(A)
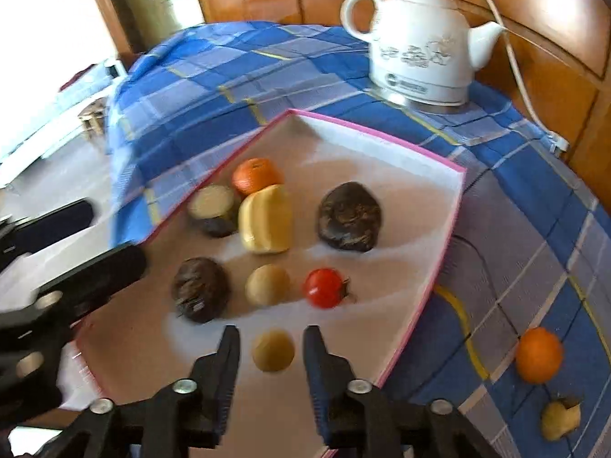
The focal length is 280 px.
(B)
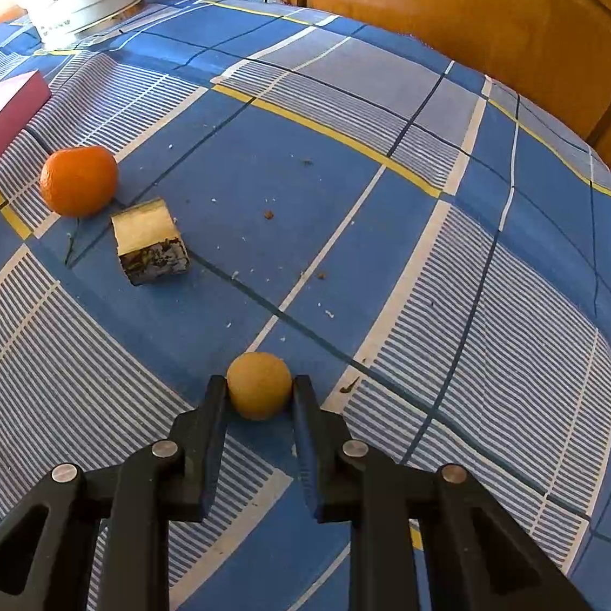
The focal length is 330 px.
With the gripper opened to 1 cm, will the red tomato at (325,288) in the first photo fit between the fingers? No.
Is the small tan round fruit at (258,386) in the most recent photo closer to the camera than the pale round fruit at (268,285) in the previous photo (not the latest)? Yes.
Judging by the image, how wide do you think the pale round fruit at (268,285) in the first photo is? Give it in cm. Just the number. 3.0
